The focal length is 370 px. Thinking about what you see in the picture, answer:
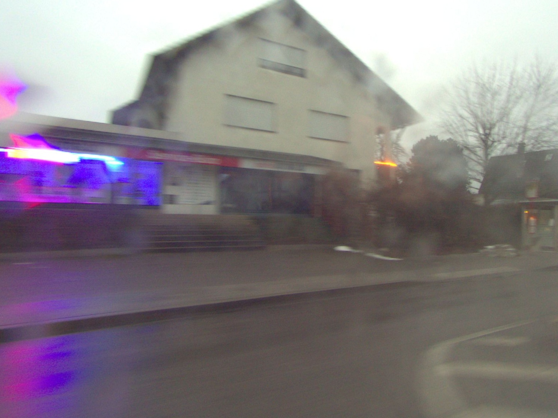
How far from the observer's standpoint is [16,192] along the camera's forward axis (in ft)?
44.6

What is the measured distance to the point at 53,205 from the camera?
44.4 feet

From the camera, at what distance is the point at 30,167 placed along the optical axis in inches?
638

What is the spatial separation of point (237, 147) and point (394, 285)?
9769mm

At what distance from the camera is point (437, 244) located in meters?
16.3

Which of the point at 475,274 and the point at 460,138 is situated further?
the point at 460,138

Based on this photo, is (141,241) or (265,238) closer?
(141,241)

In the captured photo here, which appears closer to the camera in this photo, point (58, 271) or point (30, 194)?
point (58, 271)

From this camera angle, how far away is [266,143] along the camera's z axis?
17.1 m

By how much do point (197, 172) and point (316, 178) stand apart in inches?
214

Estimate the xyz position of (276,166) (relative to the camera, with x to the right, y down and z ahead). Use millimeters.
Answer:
(-71, -1796, 16047)

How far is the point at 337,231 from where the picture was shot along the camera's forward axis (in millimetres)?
16071

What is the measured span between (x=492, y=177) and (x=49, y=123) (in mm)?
22782

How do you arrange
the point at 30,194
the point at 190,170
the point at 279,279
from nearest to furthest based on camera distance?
the point at 279,279 < the point at 30,194 < the point at 190,170

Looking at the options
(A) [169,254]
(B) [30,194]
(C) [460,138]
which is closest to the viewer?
(A) [169,254]

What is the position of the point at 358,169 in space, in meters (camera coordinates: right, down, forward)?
(4.31, -2.03, 19.57)

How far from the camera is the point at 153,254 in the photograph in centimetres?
1180

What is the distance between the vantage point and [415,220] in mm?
16130

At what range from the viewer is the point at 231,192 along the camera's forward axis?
1648 cm

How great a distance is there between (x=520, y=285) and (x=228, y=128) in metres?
12.4

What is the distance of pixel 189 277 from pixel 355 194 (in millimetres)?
8139

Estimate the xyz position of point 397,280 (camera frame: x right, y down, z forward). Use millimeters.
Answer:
(2937, 1715, 8897)

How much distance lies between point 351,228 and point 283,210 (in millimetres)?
3463
